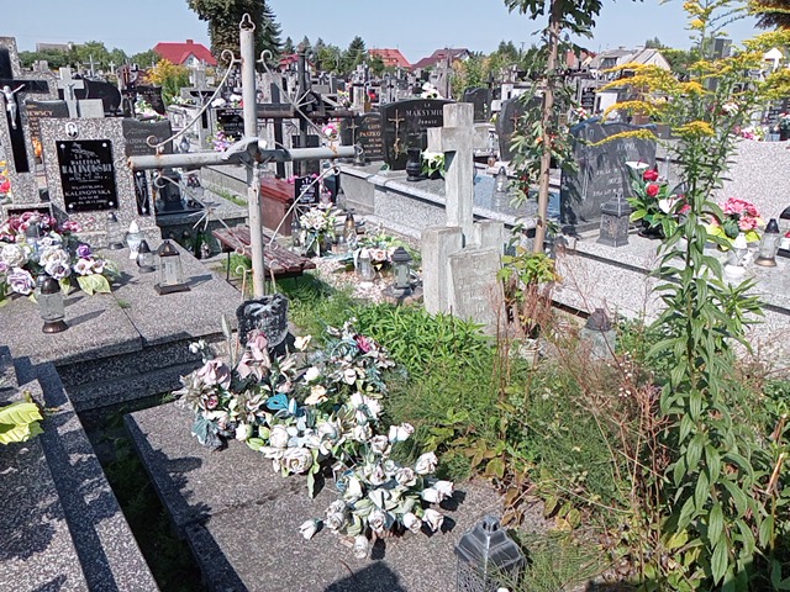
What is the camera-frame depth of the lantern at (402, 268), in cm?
440.4
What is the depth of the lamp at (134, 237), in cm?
442.2
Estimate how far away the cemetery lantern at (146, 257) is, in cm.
418.0
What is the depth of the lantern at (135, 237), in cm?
442.2
